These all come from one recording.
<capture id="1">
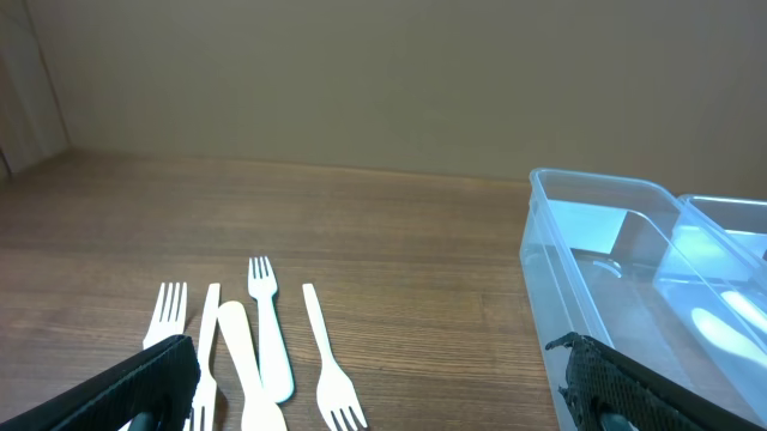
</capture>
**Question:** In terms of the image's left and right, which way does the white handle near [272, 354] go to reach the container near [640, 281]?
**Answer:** right

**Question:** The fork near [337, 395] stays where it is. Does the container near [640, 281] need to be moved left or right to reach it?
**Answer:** left

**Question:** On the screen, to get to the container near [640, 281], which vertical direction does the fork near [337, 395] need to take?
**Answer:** up

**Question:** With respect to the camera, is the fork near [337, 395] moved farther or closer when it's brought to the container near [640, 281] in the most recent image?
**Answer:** farther

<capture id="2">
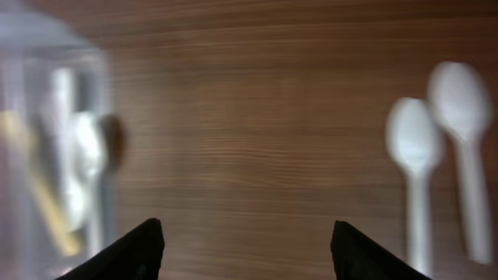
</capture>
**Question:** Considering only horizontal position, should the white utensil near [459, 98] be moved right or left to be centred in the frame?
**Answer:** left

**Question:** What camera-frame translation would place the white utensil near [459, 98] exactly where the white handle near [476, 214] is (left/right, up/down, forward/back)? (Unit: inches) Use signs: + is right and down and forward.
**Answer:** [+0.6, +3.8, +0.1]

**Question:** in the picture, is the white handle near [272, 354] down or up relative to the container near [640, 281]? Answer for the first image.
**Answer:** down

